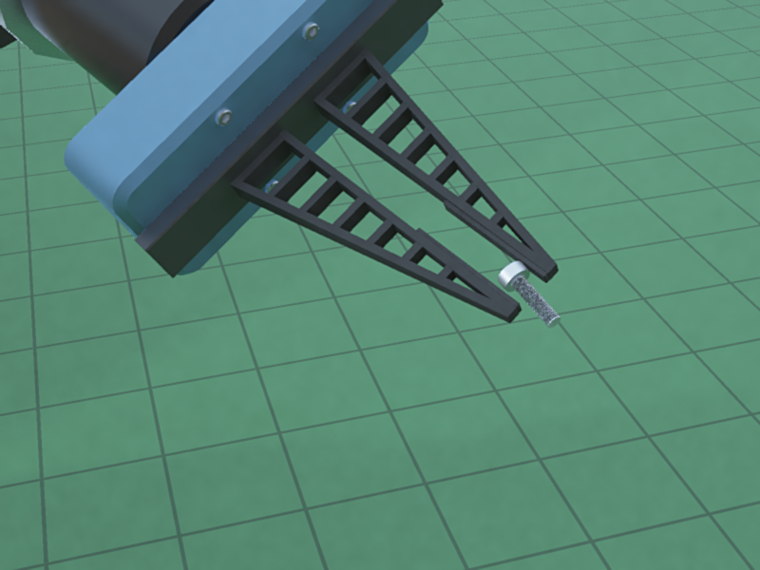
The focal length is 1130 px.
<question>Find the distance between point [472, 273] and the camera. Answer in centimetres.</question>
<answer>28.5 cm</answer>
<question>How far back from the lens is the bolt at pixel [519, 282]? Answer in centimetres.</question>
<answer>28.1 cm</answer>
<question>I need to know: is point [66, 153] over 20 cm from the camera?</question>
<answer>yep</answer>
